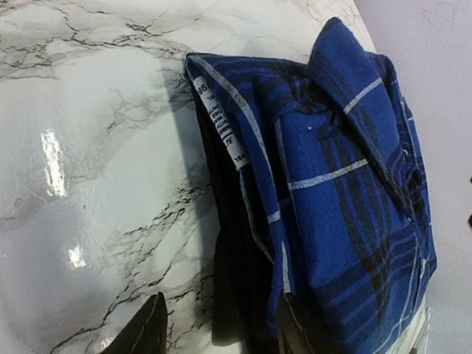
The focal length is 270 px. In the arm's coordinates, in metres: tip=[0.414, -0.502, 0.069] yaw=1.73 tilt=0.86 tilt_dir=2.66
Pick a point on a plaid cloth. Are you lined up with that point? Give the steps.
Plaid cloth: at (322, 128)
Going straight down, the gripper lands at: (167, 283)
Error right in the picture ≈ 0.045 m
Error up in the picture ≈ 0.074 m
Picture right, in the arm's axes = (cos(yaw), sin(yaw)) = (cos(1.73), sin(1.73)) = (-0.159, 0.987)
Picture up, in the arm's axes = (-sin(yaw), cos(yaw)) = (-0.987, -0.159)
Move = error right × picture right + error up × picture up = 0.045 × (-0.159, 0.987) + 0.074 × (-0.987, -0.159) = (-0.080, 0.033) m
New position = tip + move = (0.414, -0.502) + (-0.080, 0.033) = (0.334, -0.469) m
Length of the move = √((-0.080)² + 0.033²) = 0.087 m
Lined up (within 0.02 m)? 0.087 ≥ 0.02, so no
